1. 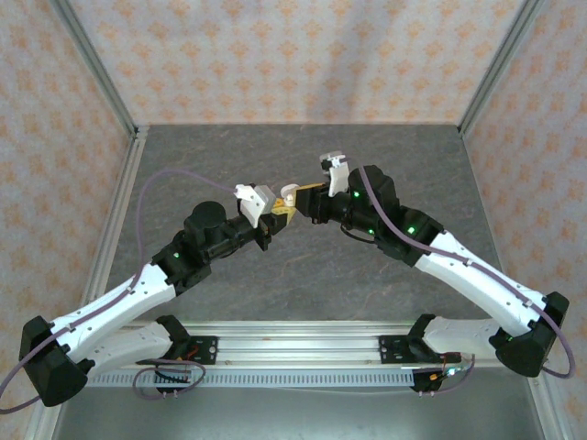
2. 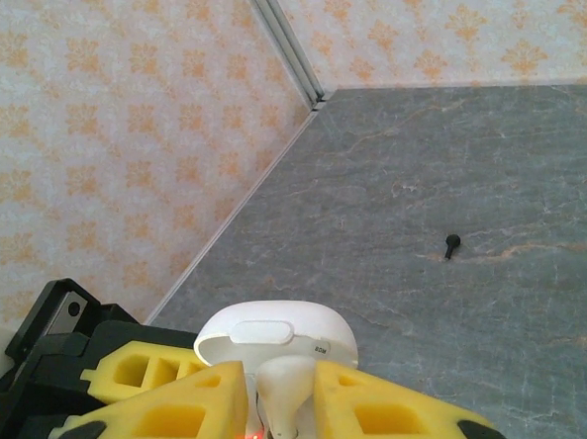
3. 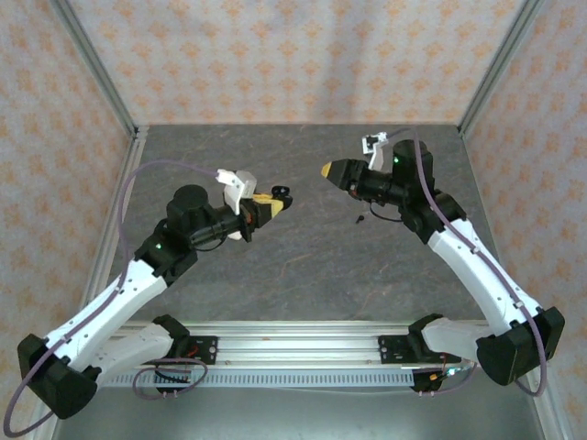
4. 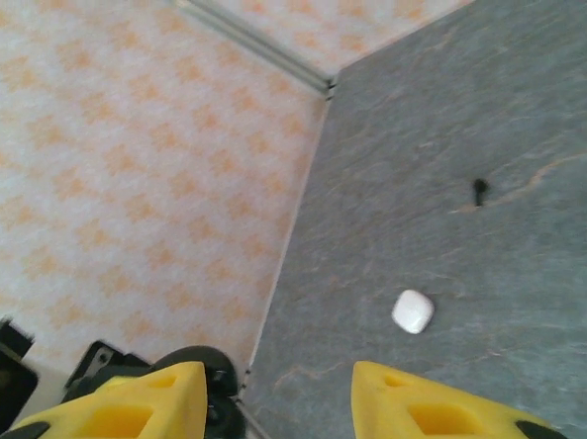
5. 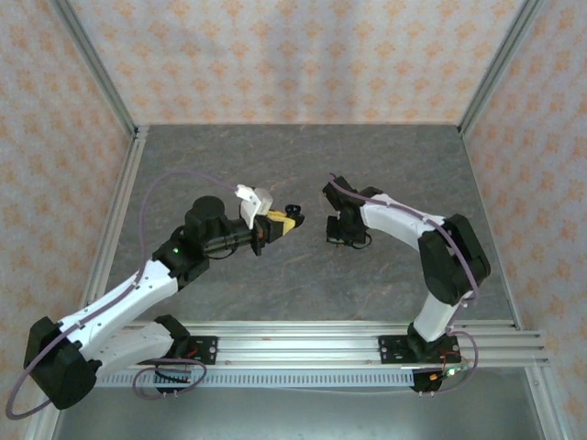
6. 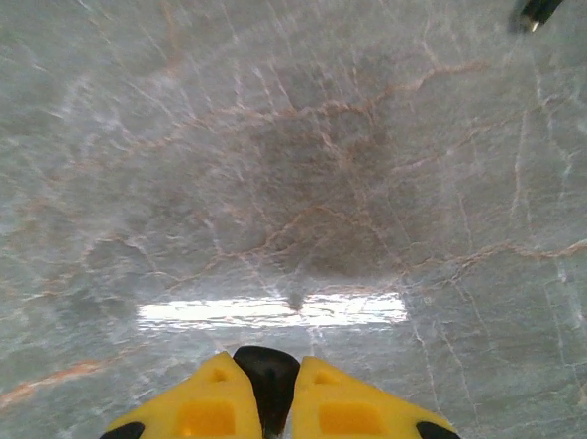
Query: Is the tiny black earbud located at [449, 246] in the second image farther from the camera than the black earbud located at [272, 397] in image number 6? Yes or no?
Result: Yes.
